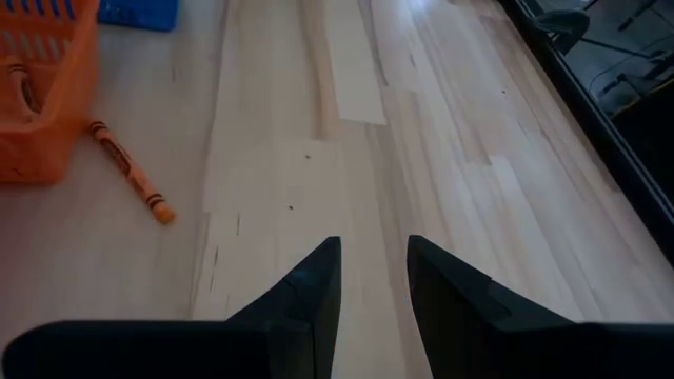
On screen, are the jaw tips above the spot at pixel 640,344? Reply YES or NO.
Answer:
YES.
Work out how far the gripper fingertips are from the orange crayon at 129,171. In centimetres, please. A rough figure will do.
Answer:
Roughly 15 cm.
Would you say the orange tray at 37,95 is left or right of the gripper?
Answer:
Left.
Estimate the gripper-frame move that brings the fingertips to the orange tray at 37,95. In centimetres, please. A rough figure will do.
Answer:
19 cm to the left, 4 cm up, 11 cm forward.
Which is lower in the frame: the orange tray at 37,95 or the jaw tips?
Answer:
The jaw tips.
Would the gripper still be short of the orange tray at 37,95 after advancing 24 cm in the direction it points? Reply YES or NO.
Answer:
NO.
